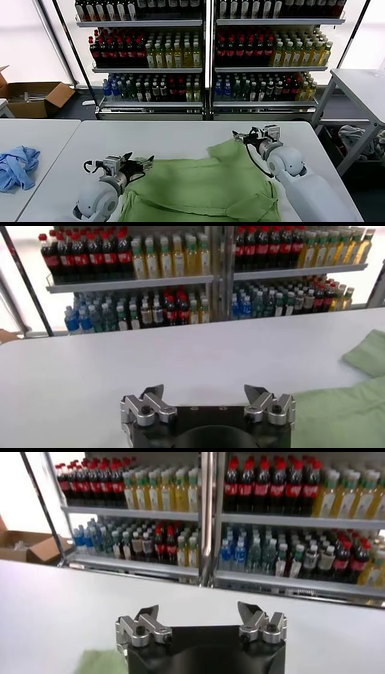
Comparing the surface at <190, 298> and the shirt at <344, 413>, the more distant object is the surface at <190, 298>.
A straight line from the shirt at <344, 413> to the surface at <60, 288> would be 1.222 meters long.
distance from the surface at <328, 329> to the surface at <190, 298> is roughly 0.884 meters
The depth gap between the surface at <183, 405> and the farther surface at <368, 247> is 0.896 meters.
